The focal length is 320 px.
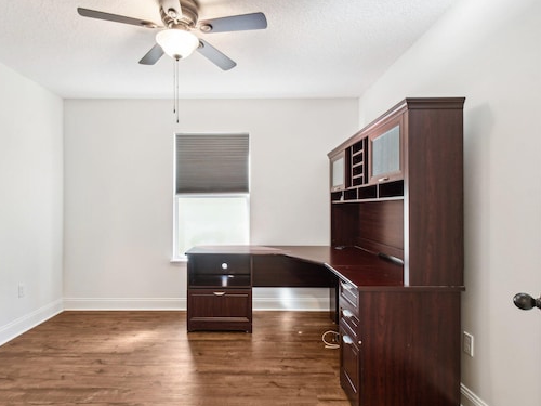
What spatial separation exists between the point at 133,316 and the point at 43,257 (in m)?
1.17

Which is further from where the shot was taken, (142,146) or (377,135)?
(142,146)

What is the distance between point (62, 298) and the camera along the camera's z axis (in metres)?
3.64

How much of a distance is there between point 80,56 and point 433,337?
3339 mm

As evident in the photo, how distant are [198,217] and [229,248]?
0.68 meters

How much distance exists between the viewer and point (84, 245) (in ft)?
12.1

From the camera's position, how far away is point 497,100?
1.80 meters

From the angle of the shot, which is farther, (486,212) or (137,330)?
(137,330)

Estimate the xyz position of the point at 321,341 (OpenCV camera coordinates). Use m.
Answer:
(0.46, 1.27, 2.97)

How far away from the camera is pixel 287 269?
354cm

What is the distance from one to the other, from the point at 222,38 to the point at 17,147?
223cm

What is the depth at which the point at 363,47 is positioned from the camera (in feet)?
8.87

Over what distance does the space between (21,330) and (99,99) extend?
103 inches

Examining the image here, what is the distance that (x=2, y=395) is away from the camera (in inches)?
77.6

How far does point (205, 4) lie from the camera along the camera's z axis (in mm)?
2059

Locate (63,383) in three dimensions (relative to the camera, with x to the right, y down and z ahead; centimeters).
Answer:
(-145, 126, 213)

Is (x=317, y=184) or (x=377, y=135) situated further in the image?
(x=317, y=184)

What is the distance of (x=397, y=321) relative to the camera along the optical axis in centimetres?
185

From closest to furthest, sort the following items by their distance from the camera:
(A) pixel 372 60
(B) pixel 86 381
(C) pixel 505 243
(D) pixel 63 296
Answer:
(C) pixel 505 243 < (B) pixel 86 381 < (A) pixel 372 60 < (D) pixel 63 296

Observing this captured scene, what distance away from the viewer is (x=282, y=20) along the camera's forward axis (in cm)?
227

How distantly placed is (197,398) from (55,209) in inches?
110

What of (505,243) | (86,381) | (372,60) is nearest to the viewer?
(505,243)

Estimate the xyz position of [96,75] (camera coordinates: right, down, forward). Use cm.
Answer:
(-171, -125, 308)
